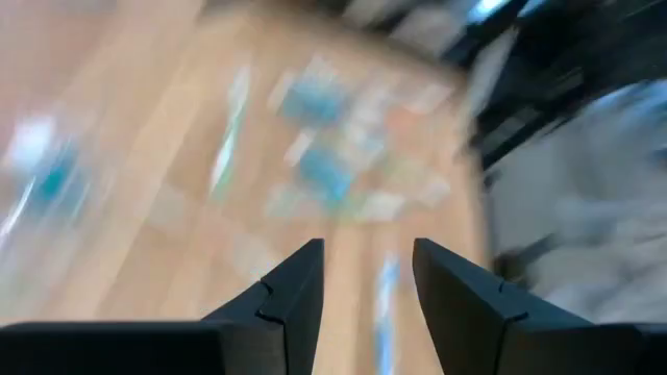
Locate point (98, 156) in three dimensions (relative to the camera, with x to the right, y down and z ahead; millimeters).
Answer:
(-249, -36, 350)

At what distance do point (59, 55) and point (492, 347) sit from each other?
52.1 cm

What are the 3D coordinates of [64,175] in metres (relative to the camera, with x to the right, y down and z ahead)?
(-0.267, -0.015, 0.328)

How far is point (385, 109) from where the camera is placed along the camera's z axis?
55.6cm

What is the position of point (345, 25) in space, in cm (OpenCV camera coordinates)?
(1.8, -31.5, 64.0)

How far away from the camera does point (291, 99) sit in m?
0.492

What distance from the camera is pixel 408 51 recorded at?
2.220 ft

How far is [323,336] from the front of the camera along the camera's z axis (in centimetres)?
33.7

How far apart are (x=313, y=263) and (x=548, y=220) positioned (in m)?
0.743

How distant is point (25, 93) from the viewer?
357mm

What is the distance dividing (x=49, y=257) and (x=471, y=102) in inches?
25.45

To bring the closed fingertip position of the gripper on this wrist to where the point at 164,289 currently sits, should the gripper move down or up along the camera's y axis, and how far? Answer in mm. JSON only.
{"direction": "down", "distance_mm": 72}

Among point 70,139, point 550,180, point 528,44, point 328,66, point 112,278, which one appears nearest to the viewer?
point 112,278

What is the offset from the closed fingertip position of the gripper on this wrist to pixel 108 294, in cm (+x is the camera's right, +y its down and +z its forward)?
(-20.8, 7.1, 18.2)

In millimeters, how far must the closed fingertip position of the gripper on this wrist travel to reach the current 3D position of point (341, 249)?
290

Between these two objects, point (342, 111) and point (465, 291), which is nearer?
point (465, 291)

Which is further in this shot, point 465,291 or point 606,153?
point 606,153

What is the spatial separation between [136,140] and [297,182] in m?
0.188

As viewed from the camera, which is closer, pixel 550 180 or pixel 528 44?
pixel 528 44

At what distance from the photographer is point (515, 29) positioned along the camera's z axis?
2.044 ft

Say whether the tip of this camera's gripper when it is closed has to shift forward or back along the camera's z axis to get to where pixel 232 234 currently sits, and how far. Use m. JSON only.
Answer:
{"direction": "forward", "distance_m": 0.249}

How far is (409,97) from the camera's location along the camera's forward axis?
600mm

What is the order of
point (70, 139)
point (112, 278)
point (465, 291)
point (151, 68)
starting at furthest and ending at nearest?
point (151, 68) > point (70, 139) > point (112, 278) > point (465, 291)

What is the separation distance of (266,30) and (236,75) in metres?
0.127

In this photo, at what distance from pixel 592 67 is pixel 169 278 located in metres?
0.782

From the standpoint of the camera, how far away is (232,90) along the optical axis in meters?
0.462

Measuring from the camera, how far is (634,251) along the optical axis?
0.586 metres
